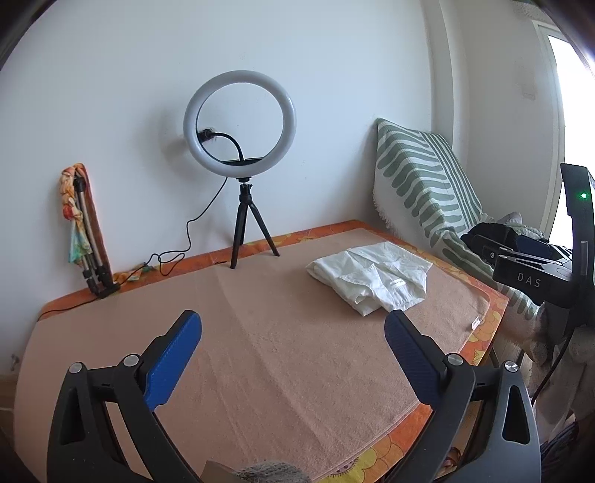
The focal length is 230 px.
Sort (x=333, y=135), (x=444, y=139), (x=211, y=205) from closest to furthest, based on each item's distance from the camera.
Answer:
(x=211, y=205) < (x=333, y=135) < (x=444, y=139)

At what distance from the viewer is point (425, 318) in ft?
1.249

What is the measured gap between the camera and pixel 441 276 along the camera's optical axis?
512mm

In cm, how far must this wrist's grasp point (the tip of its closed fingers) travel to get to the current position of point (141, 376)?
9.1

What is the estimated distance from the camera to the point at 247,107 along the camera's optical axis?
20.39 inches

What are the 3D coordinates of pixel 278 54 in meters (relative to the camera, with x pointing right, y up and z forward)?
(-0.041, 0.552, 0.482)

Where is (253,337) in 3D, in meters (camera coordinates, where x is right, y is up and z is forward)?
(-0.066, -0.153, 0.359)

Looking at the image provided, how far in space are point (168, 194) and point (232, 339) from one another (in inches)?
15.71

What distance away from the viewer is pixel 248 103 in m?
0.515

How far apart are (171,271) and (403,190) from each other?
79.4cm

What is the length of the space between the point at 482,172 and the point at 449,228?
852mm

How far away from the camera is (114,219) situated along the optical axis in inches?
17.92

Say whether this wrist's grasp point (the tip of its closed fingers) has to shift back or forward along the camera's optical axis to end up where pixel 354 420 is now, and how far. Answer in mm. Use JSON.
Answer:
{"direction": "forward", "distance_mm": 92}

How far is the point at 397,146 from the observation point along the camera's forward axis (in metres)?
0.719

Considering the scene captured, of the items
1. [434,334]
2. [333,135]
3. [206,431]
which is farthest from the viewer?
[333,135]

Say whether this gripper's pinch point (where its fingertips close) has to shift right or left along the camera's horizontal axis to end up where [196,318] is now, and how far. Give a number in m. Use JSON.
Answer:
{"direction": "left", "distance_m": 0.046}

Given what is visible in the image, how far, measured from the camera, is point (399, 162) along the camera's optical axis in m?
0.728

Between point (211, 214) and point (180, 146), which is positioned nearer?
point (180, 146)

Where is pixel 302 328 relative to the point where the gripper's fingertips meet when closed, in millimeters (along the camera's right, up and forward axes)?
(16, -108, 250)

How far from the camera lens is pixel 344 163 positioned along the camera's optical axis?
76.3 centimetres

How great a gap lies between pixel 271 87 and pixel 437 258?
648mm

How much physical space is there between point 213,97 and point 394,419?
0.731 metres

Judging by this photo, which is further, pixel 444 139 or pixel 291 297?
pixel 444 139

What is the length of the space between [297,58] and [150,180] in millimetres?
542

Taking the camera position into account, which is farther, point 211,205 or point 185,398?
point 211,205

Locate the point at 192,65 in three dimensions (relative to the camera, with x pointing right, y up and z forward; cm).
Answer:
(-25.1, 45.1, 39.3)

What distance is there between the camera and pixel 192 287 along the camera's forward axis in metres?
0.483
